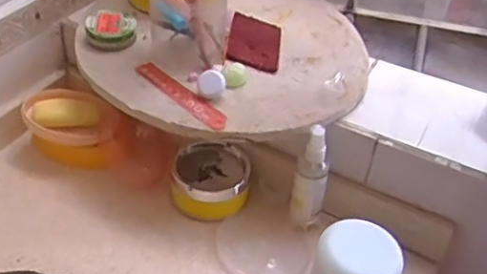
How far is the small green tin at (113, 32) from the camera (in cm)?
77.1
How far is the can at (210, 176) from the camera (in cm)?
73.9
